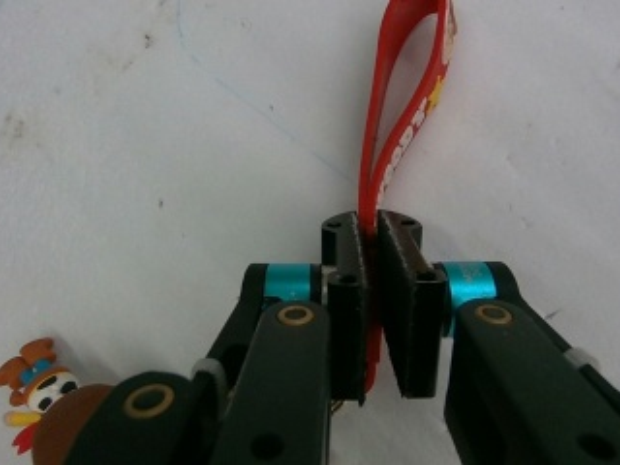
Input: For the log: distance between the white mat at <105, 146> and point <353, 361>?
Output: Point <353, 361> lies at a distance from the white mat at <105, 146> of about 10.6 cm.
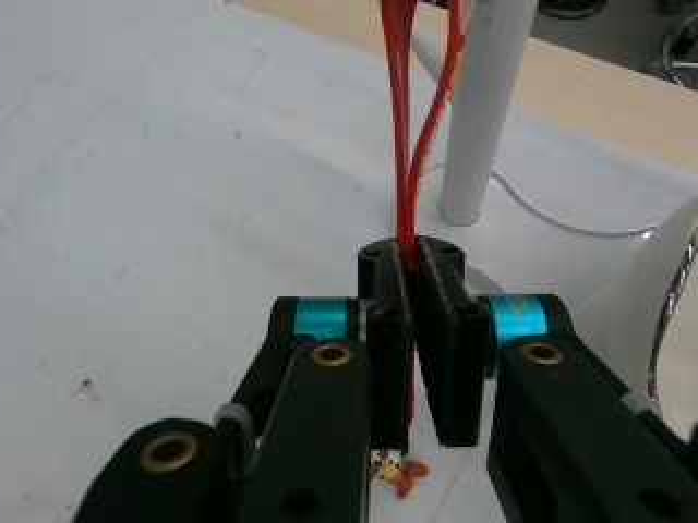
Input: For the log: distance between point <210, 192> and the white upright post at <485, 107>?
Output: The white upright post at <485, 107> lies at a distance from point <210, 192> of about 16.2 cm.
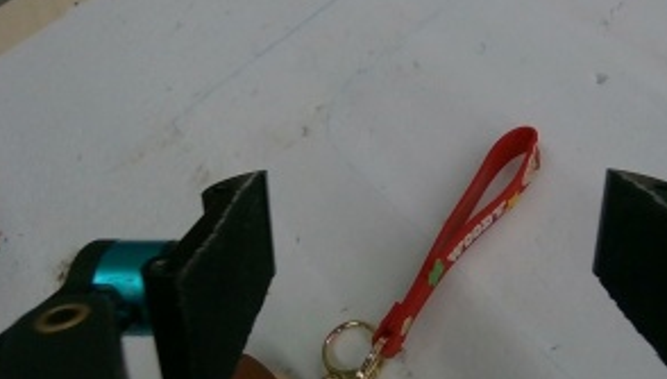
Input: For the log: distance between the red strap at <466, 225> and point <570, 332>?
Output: Point <570, 332> lies at a distance from the red strap at <466, 225> of about 5.4 cm.
